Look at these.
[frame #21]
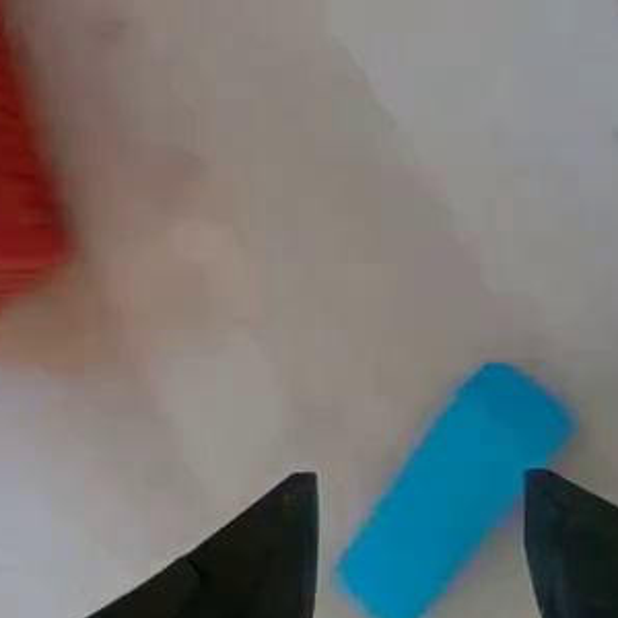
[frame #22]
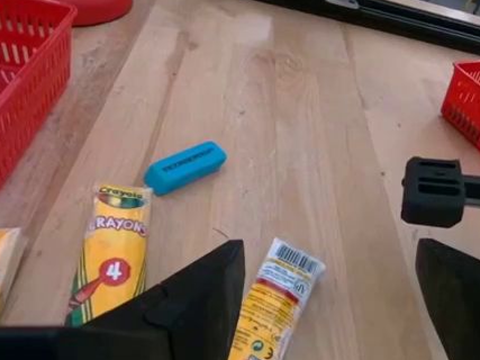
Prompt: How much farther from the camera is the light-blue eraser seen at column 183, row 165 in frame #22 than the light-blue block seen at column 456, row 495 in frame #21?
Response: 125 mm.

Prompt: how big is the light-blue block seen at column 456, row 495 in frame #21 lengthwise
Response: Around 58 mm.

